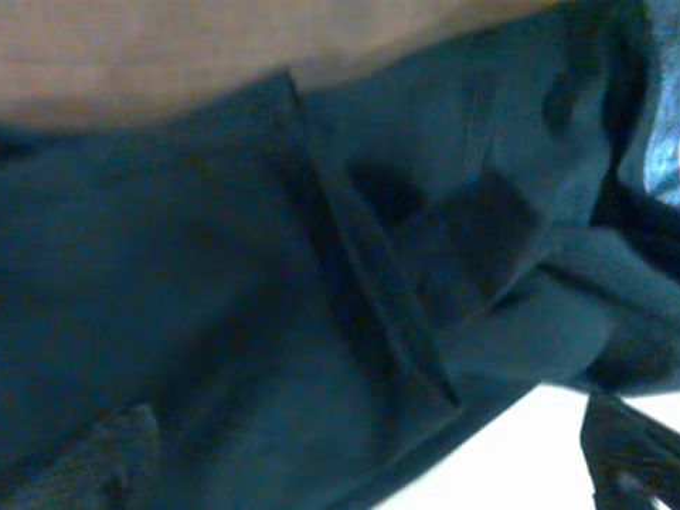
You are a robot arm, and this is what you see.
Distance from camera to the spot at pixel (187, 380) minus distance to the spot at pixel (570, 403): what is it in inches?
About -2.3 inches.
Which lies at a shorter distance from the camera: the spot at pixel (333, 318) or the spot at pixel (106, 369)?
The spot at pixel (106, 369) is closest.
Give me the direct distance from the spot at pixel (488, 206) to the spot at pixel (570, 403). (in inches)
Roughly 4.4 inches in a straight line.
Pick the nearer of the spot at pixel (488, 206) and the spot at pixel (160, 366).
The spot at pixel (160, 366) is in front.
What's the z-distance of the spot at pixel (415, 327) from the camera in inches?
Close to 7.1 inches.
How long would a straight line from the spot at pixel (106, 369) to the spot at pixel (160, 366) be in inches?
That's roughly 0.7 inches.
